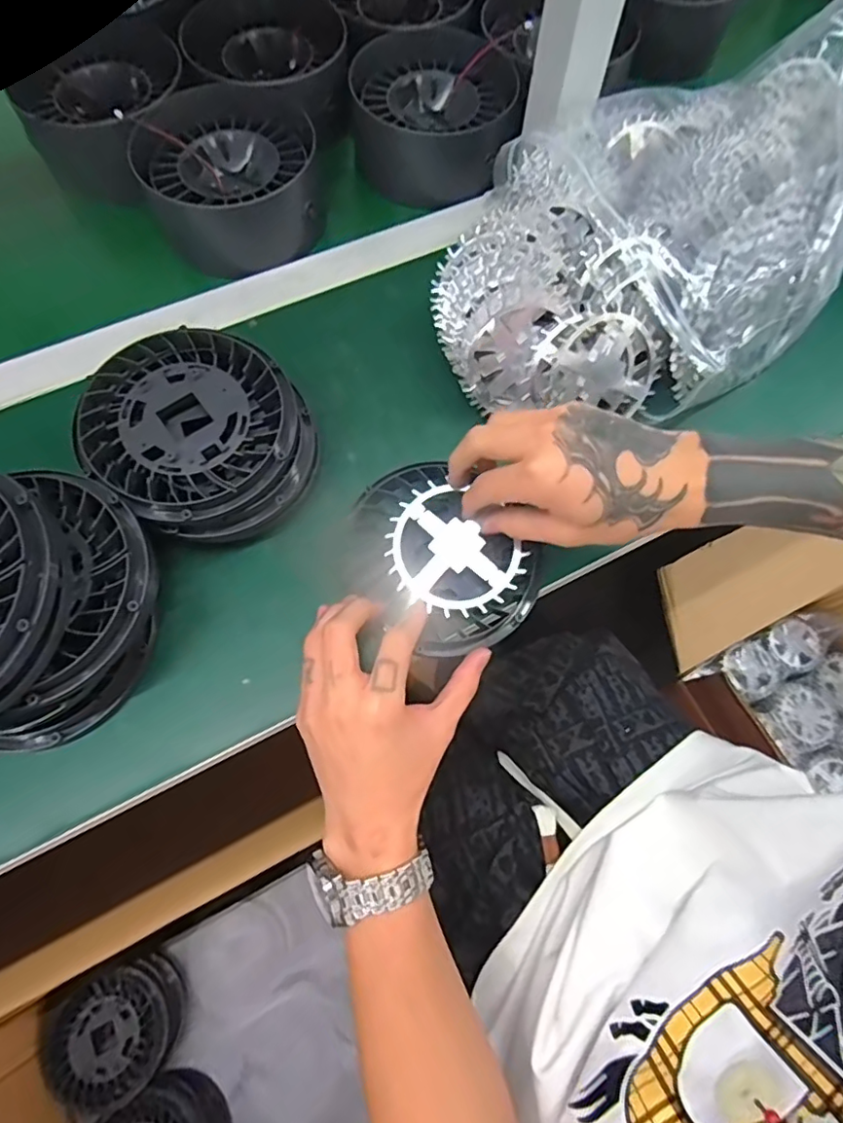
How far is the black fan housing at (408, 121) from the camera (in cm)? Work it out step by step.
Edge pixels: (437, 26), (437, 209)
Physical span ~ 16.3 cm
Apparent span = 209 - 26 = 183 px
Focal length ~ 570 px
Distance = focal length * physical span / apparent span = 570 * 16.3 / 183 = 50.8 cm
